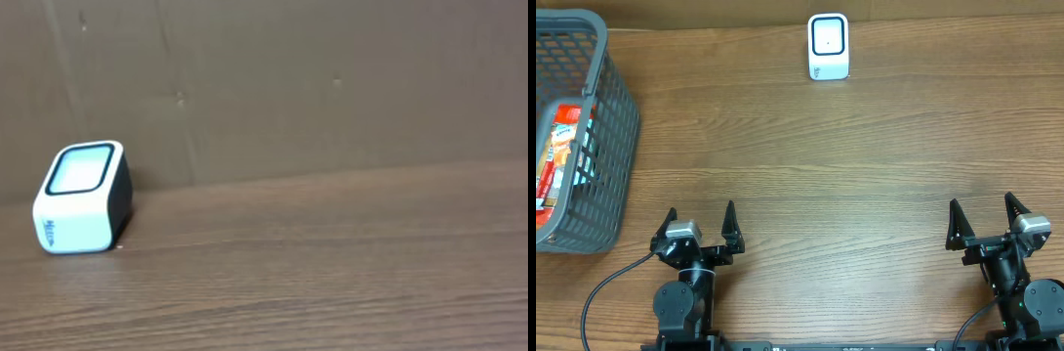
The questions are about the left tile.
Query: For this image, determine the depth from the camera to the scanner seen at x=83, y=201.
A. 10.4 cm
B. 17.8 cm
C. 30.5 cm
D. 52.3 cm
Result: D
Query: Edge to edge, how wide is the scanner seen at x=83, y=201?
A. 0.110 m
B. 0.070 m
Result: A
